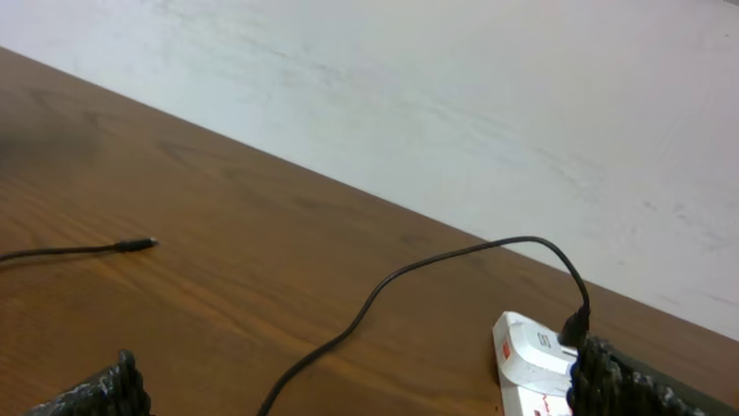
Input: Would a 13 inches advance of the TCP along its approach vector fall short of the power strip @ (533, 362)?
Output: no
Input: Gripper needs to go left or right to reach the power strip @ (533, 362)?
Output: right
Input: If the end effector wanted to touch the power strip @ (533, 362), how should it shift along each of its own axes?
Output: right 5.4 inches, down 5.8 inches, forward 7.2 inches
